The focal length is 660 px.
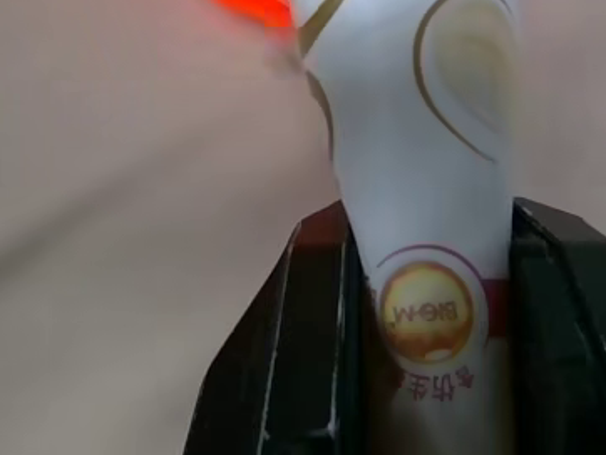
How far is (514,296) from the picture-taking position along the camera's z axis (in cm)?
7.1

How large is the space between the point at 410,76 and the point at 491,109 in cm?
1.0

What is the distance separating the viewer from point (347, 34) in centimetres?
7.1

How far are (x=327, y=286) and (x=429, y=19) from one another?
0.030 m

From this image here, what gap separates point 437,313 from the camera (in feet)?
0.226

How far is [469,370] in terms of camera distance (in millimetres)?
70

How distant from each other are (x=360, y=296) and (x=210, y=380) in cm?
1.8

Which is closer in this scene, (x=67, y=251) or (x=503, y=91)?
(x=503, y=91)

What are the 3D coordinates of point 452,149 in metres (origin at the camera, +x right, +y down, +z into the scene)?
(0.016, -0.008, 0.068)

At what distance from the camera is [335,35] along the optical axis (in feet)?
0.234

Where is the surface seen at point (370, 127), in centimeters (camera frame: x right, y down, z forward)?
(0.7, -1.1, 6.9)

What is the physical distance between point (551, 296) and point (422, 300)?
1.3cm

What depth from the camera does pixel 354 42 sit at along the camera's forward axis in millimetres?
70

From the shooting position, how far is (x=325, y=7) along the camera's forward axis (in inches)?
2.84

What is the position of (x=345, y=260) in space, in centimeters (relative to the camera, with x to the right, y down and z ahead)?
(0.5, 0.3, 7.1)

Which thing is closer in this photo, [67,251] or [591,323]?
[591,323]

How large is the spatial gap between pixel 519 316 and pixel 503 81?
0.026 m

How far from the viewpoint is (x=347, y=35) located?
0.070 metres

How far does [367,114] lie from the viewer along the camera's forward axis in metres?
0.070
